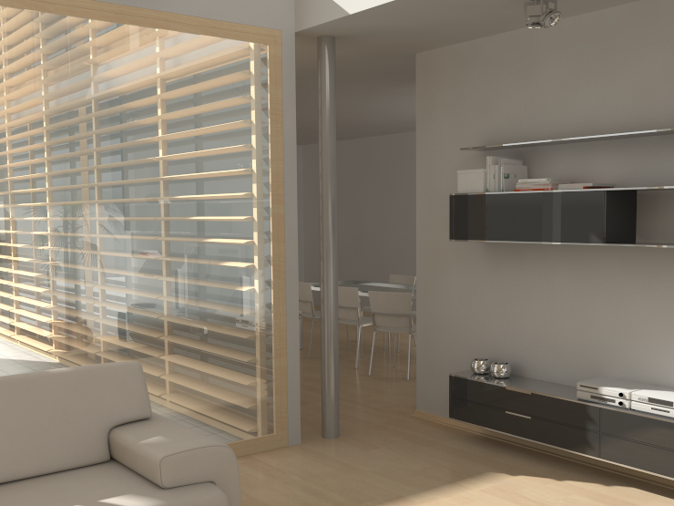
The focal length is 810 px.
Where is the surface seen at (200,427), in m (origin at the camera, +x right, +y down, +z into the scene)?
(-0.84, 1.07, 4.95)

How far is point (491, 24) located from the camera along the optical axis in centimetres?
506

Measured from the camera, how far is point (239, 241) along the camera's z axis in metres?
5.07

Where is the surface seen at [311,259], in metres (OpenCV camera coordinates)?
(-0.42, 0.11, 13.74)

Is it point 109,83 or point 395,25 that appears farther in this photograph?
point 395,25

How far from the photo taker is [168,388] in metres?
4.81

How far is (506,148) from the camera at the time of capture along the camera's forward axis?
523 cm

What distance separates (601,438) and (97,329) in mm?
2884

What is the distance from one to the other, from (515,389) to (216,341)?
1873 millimetres

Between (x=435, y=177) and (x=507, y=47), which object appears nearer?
(x=507, y=47)

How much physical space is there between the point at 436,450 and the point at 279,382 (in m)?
1.12

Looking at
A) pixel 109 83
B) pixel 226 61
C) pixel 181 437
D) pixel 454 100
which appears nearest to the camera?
pixel 181 437

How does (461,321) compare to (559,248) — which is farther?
(461,321)

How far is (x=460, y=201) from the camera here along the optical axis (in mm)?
5241

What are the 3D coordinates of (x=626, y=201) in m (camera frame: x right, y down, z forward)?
(1.61, -0.29, 4.48)

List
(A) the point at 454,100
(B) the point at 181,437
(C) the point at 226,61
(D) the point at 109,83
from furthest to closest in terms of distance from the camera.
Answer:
1. (A) the point at 454,100
2. (C) the point at 226,61
3. (D) the point at 109,83
4. (B) the point at 181,437

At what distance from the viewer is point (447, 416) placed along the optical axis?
19.1 feet

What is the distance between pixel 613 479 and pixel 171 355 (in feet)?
8.79

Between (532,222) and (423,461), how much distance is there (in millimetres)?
1607

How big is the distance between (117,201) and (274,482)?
1.83m

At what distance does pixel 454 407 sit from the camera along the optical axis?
5.34 m

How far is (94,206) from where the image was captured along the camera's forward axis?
4.52m

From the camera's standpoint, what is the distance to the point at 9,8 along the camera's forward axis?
4.23 meters
